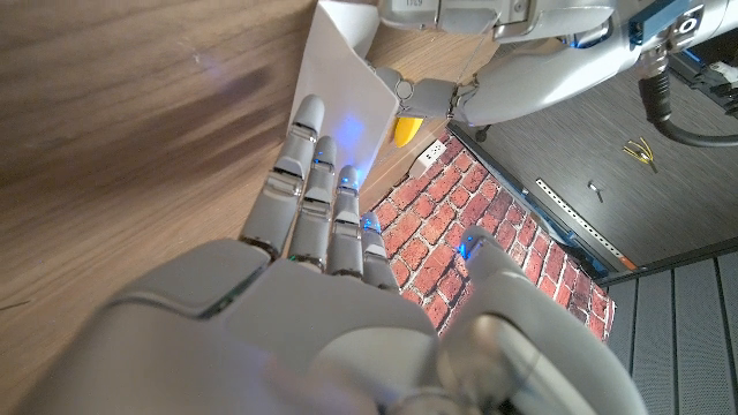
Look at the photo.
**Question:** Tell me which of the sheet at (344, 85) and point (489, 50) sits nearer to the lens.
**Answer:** the sheet at (344, 85)

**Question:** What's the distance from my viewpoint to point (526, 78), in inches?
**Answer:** 6.7 inches

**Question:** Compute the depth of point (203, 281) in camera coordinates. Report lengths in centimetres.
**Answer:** 6.1 centimetres

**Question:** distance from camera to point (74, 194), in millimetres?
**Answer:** 119 millimetres

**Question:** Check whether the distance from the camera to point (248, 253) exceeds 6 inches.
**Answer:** no

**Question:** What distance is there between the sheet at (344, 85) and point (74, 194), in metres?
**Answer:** 0.142 metres

